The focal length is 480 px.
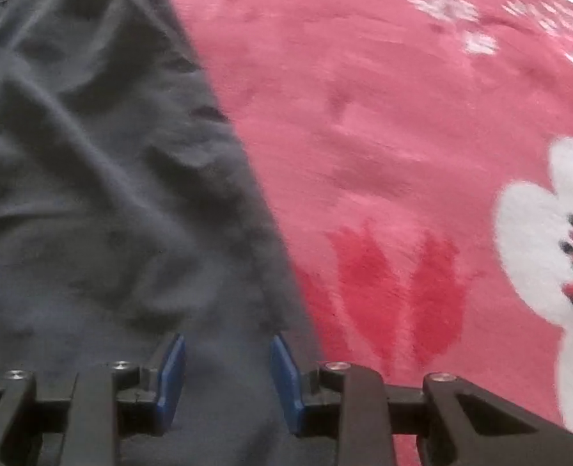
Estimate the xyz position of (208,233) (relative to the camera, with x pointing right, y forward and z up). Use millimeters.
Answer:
(-41, 249, 0)

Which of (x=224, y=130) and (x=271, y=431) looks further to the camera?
(x=224, y=130)

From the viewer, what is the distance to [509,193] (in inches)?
11.64

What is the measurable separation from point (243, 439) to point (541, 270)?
202 millimetres

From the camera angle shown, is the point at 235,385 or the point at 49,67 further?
the point at 49,67

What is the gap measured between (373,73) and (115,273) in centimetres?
23.6

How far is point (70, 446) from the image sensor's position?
0.062 m

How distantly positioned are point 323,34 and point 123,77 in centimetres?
16.1

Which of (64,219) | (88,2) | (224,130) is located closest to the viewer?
(64,219)

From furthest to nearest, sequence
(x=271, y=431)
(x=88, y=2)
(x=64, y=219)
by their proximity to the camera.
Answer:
(x=88, y=2) → (x=64, y=219) → (x=271, y=431)

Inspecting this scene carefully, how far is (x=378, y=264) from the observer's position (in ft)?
0.851

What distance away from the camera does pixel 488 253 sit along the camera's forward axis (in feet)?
0.884

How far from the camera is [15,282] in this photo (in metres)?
0.216

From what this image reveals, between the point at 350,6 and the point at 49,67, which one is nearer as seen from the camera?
the point at 49,67

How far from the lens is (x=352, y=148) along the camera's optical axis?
0.995ft

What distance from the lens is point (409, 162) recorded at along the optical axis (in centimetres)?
30.1

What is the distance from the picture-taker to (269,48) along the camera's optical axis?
345 mm

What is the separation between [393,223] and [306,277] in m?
0.065

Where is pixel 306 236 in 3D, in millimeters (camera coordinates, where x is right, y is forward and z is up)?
(11, 265, -2)

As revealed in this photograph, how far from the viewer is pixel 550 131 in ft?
1.098

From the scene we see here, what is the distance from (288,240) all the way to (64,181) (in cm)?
13.2

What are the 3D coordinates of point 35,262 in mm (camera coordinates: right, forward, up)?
(-130, 224, -15)

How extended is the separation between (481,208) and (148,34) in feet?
0.861
